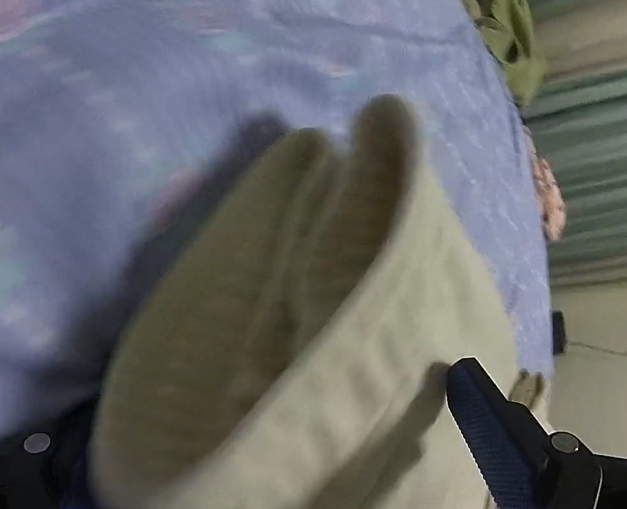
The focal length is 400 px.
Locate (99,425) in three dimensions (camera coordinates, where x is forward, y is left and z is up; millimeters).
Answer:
(68, 44, -36)

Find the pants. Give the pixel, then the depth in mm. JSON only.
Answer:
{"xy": [307, 364], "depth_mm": 76}

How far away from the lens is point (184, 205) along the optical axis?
0.329 feet

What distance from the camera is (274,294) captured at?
0.096 metres

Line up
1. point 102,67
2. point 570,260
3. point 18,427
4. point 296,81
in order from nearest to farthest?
point 18,427, point 102,67, point 296,81, point 570,260

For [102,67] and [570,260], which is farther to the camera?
[570,260]

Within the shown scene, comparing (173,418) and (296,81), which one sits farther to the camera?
(296,81)

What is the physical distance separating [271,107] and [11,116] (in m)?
0.085

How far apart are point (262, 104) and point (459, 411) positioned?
116 millimetres

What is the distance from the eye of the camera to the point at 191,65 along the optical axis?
106 mm

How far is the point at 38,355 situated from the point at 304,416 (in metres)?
0.057

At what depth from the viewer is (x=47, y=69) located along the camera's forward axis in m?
0.072

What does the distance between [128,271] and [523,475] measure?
0.100 metres

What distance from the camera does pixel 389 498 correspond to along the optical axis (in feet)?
0.301

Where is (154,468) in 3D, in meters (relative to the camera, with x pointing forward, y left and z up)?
(0.064, 0.031, -0.042)

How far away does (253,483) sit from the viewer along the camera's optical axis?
0.220 feet

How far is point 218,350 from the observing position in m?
0.087

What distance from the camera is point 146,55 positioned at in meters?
0.094
